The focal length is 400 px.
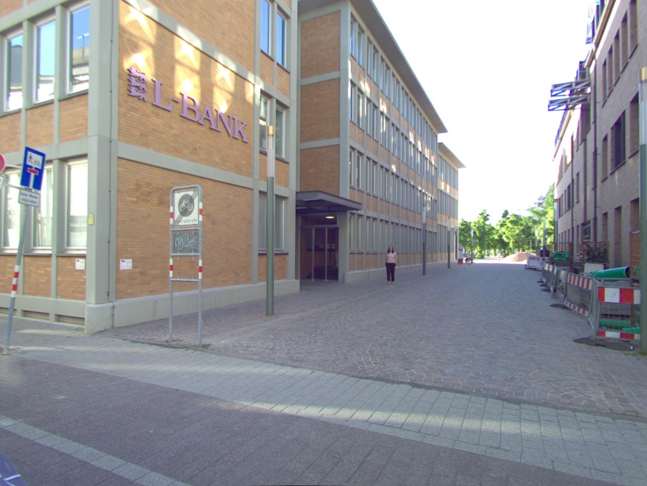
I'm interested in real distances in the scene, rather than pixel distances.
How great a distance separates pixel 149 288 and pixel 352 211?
1184 centimetres

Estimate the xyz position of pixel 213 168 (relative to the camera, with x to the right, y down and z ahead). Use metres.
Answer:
(-2.99, -1.97, 10.82)

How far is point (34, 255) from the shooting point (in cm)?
840

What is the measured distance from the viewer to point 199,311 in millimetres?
9941

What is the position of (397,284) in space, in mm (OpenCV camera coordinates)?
(3580, 1942, 19906)

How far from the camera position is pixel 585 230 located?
29181 millimetres

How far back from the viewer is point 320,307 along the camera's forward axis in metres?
11.5

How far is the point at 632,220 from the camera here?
16.3 m

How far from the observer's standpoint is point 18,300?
8597mm

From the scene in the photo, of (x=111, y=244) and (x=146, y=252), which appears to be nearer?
(x=111, y=244)

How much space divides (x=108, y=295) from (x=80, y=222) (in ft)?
5.44

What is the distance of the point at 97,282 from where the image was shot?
7565 millimetres

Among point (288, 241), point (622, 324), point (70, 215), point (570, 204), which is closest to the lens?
point (70, 215)

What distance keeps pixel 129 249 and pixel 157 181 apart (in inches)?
66.3

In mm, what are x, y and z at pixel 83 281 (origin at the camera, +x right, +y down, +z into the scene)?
(-4751, 747, 7732)

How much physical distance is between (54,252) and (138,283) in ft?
5.94

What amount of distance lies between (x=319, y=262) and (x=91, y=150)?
52.4 feet

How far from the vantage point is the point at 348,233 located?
771 inches

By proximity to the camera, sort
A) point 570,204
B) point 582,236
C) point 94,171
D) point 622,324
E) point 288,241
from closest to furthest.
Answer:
1. point 94,171
2. point 622,324
3. point 288,241
4. point 582,236
5. point 570,204

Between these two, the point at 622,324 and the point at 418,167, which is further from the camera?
the point at 418,167

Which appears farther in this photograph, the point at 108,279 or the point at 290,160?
the point at 290,160

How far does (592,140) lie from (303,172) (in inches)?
690

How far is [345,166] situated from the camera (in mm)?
19514
